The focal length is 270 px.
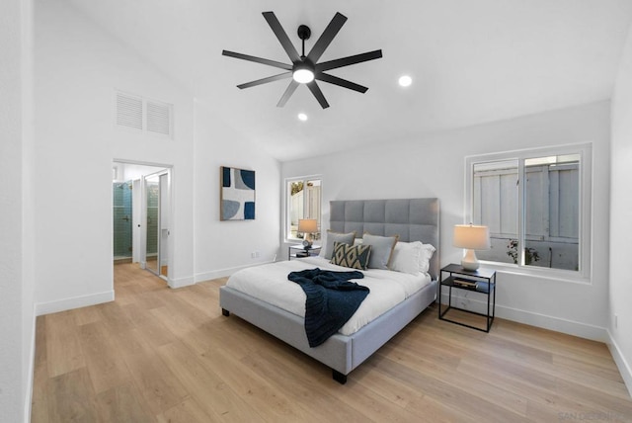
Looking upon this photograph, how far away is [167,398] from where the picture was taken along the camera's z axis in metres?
1.90

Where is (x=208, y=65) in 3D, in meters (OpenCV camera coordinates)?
(-1.53, -2.08, 3.80)

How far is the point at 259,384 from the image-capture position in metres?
2.06

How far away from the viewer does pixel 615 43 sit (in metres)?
2.21

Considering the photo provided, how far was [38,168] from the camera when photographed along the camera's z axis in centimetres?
322

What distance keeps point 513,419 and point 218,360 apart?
225 cm

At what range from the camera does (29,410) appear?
1.70 meters

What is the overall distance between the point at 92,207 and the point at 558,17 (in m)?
5.40

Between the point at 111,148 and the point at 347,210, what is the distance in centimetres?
368

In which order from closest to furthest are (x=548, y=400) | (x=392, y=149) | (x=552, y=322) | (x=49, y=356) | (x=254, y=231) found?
(x=548, y=400), (x=49, y=356), (x=552, y=322), (x=392, y=149), (x=254, y=231)

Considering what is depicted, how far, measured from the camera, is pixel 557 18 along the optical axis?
2.12 meters

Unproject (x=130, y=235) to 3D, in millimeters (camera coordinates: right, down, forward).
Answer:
(-4419, 577, 6359)

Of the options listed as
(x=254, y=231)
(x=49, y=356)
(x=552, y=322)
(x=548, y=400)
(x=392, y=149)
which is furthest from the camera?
(x=254, y=231)

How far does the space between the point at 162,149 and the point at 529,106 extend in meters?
5.02

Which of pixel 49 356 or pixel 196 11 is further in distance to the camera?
pixel 196 11

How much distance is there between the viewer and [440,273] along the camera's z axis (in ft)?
11.3

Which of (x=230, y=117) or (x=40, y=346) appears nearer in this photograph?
(x=40, y=346)

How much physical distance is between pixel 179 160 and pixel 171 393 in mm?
3528

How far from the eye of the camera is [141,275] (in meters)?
5.21

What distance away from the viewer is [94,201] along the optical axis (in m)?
3.64

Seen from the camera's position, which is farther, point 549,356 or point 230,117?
point 230,117

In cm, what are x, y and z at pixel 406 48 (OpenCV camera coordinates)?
(92, -166, 272)

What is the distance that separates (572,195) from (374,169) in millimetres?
2553
